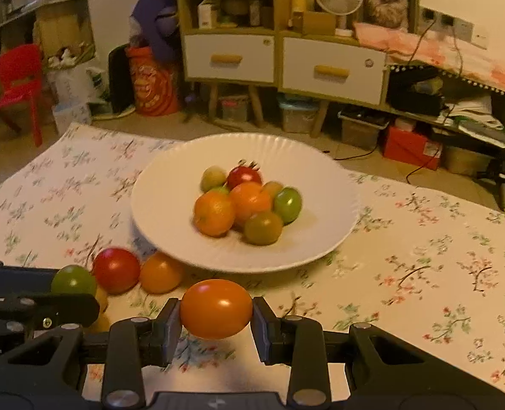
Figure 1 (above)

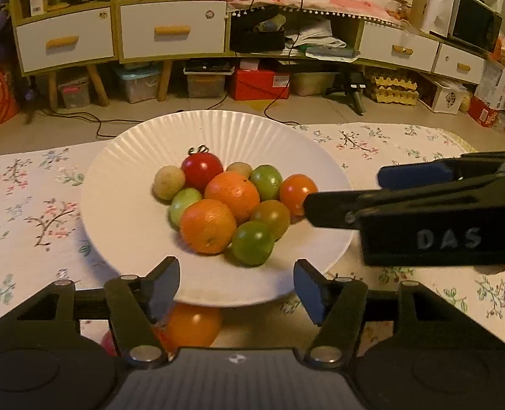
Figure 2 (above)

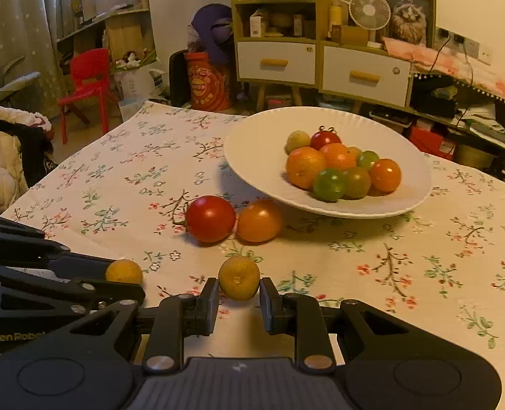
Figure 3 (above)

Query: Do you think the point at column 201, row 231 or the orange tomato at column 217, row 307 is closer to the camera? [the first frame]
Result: the orange tomato at column 217, row 307
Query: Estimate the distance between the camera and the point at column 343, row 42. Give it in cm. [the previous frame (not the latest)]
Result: about 106.9 centimetres
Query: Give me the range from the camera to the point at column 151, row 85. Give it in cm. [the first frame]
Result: about 129.8 centimetres
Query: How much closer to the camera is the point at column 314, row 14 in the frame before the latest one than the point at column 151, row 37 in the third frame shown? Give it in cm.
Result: 47.3 centimetres
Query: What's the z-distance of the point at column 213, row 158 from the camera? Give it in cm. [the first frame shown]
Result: about 35.1 centimetres
